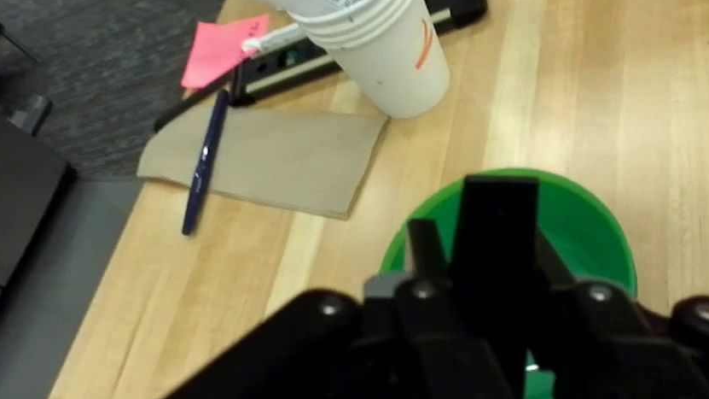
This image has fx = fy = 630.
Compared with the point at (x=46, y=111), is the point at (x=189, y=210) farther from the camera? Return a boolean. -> False
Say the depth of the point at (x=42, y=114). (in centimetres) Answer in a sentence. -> The distance between the lens and the point at (x=42, y=114) is 366.8 centimeters.
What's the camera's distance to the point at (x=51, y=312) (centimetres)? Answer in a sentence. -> The distance between the lens and the point at (x=51, y=312) is 253.7 centimeters.
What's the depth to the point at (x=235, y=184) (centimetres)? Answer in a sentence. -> The range from the camera to the point at (x=235, y=184) is 50.0 centimeters.
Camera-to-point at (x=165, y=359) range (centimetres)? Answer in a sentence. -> Along the camera's viewing axis, the point at (x=165, y=359) is 44.8 centimeters out.
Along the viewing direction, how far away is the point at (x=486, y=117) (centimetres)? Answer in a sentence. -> The camera sees the point at (x=486, y=117) at a depth of 41.6 centimeters.
